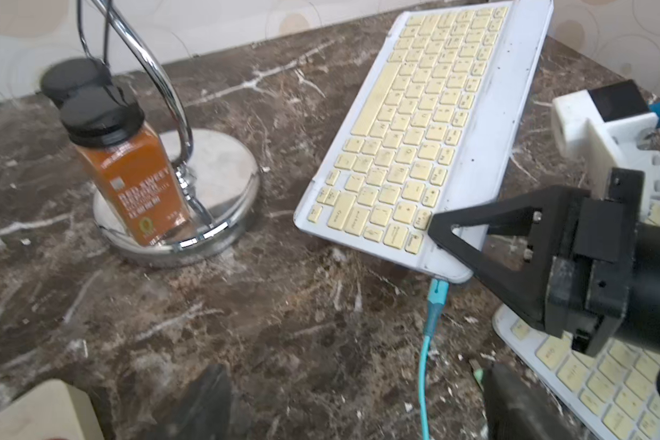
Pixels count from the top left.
If the image were mirrored left to right before planning, on which side, left or right, would the stiff plug appear?
A) right
B) left
Answer: B
For the stiff plug to come late in a sideways sweep across the picture, which side should the sweep start on, right or left?
A) left
B) right
Answer: A
